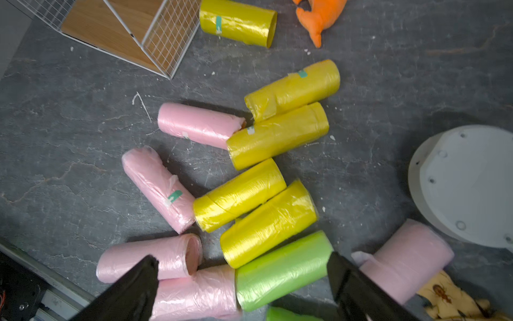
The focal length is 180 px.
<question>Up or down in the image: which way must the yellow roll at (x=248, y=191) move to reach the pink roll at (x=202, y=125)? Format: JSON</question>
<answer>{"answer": "up"}</answer>
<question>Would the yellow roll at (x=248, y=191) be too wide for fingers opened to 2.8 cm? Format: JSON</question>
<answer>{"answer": true}</answer>
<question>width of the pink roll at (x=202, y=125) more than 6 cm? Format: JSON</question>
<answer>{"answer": false}</answer>
